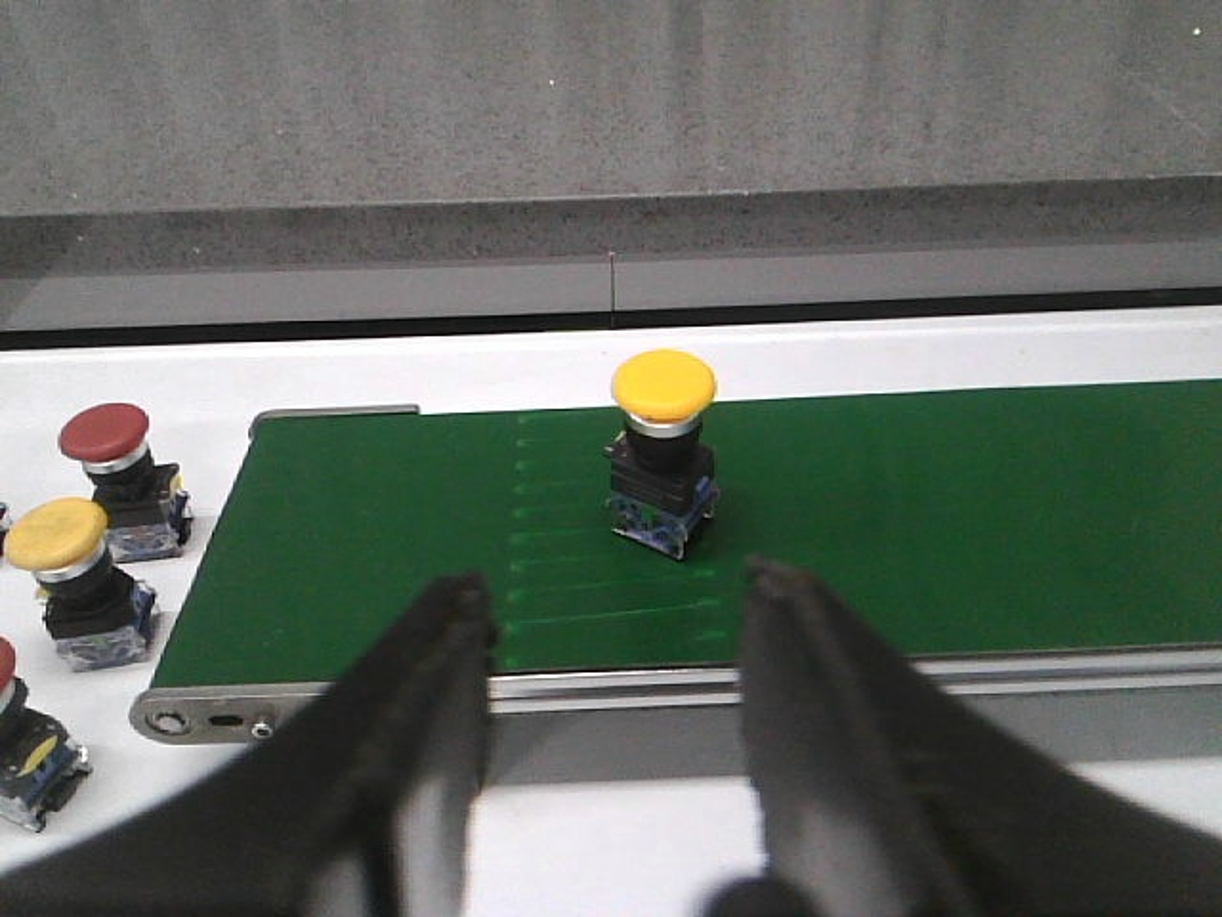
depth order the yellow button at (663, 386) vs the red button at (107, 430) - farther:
red button
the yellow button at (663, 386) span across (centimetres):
3.6
